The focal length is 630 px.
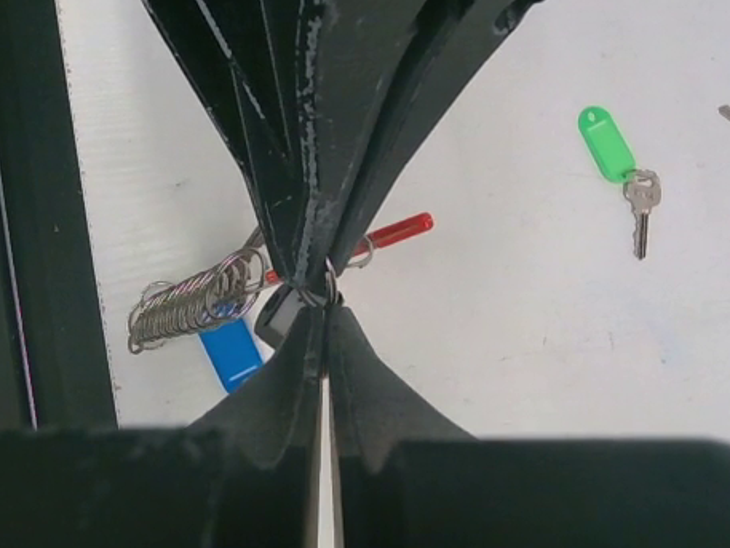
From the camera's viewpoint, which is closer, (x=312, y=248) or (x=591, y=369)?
(x=312, y=248)

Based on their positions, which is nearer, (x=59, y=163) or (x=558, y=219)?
(x=59, y=163)

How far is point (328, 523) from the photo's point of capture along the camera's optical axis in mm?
102

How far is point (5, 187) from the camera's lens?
27.6cm

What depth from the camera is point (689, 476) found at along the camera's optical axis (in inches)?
1.32

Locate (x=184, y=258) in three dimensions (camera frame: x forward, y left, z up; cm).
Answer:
(29.5, 8.7, 0.8)

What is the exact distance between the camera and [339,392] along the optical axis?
95 millimetres

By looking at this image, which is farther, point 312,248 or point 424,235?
point 424,235

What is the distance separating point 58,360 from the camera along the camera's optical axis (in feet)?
0.91

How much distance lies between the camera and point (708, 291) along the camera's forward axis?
1.267 ft

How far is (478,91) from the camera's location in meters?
0.35

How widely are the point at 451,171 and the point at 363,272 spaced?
0.248 feet

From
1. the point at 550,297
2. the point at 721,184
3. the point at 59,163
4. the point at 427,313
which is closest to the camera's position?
the point at 59,163

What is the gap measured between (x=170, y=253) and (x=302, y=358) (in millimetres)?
204

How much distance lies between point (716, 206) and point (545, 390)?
0.17 meters

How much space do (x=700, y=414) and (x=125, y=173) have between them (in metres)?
0.35

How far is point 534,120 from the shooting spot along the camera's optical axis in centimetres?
36.0

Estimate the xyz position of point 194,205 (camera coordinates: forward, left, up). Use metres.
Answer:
(0.298, 0.083, 0.033)

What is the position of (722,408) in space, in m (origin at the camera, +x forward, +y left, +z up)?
(0.382, -0.212, -0.079)

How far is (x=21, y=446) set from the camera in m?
0.03

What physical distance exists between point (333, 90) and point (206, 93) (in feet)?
0.16

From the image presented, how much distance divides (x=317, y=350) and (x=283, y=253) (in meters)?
0.04

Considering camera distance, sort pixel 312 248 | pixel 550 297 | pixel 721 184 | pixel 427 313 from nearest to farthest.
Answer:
pixel 312 248, pixel 427 313, pixel 550 297, pixel 721 184
